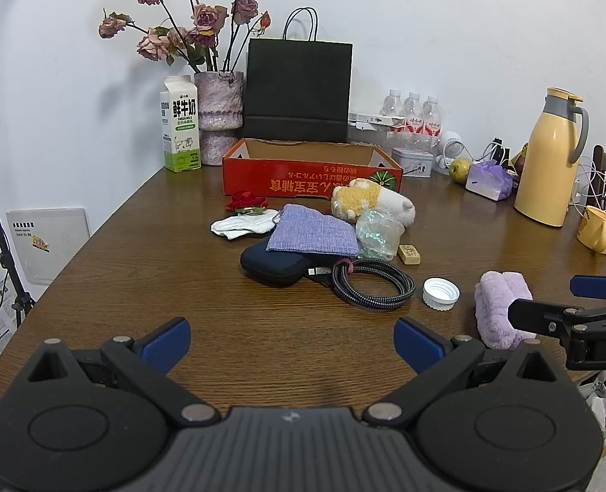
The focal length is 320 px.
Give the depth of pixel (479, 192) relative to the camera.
Looks like 0.708 m.
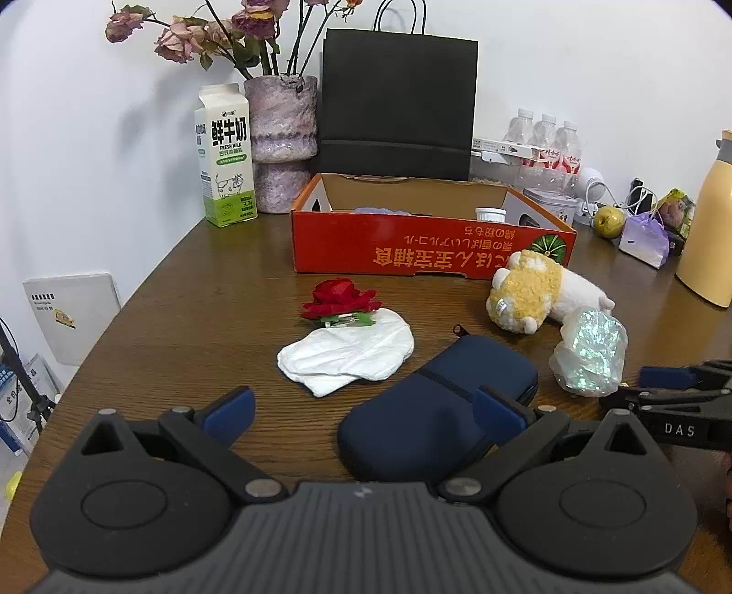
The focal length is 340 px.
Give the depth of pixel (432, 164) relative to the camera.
Looks like 0.532 m.
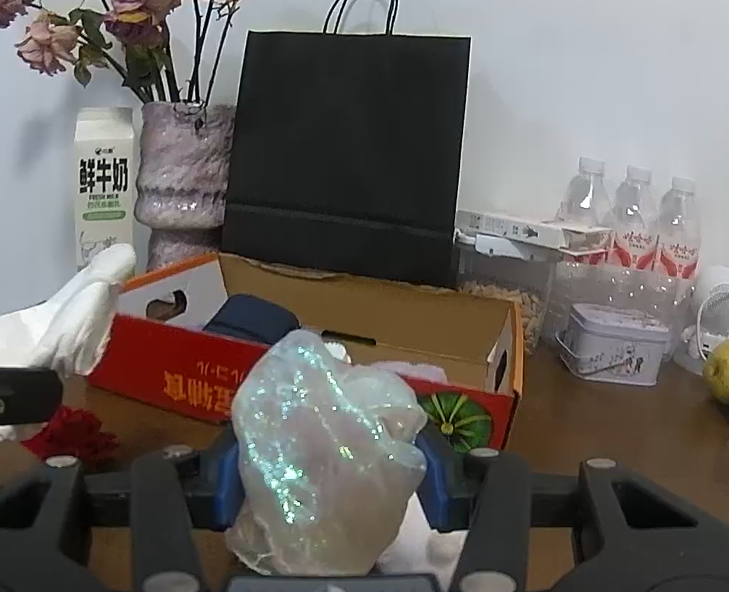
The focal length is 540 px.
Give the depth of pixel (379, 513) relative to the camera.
Looks like 0.108 m.
